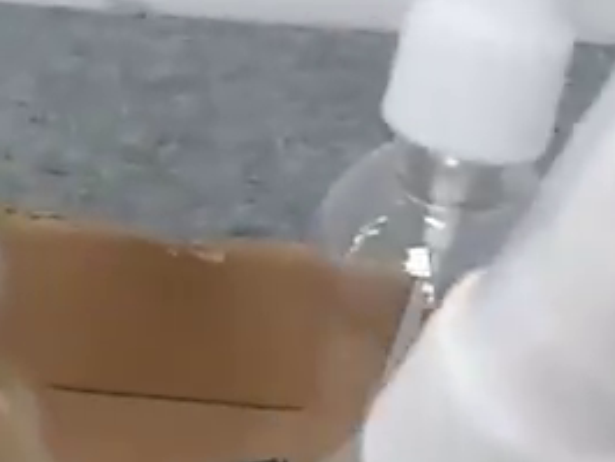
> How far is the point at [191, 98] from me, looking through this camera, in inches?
The point at [191, 98] sits about 14.5 inches away.
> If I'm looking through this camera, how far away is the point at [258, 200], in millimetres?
Its depth is about 337 millimetres.
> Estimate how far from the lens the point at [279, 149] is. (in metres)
Roughly 0.354 metres.
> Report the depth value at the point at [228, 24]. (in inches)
Roughly 15.5 inches from the viewpoint.
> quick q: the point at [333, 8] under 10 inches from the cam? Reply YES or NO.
NO.
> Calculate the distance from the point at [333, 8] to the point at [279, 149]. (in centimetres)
Just about 7.0 centimetres.
